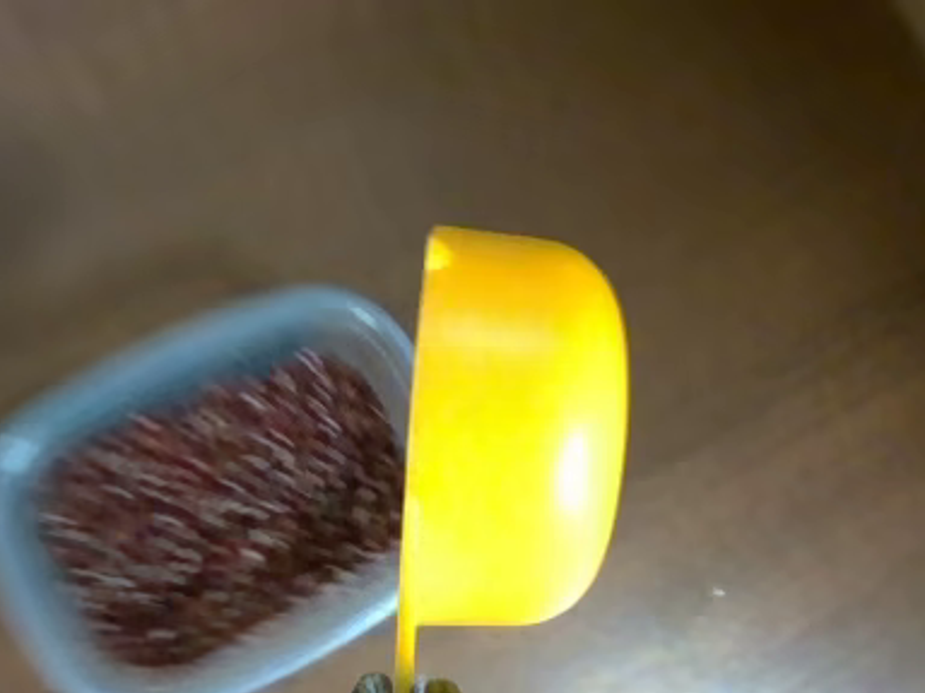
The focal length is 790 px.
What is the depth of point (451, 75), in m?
0.396
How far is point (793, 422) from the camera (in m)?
0.398
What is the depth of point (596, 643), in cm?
36.0
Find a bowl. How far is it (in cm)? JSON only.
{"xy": [249, 335], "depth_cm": 28.4}
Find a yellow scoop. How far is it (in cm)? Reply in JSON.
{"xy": [516, 417], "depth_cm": 9.6}
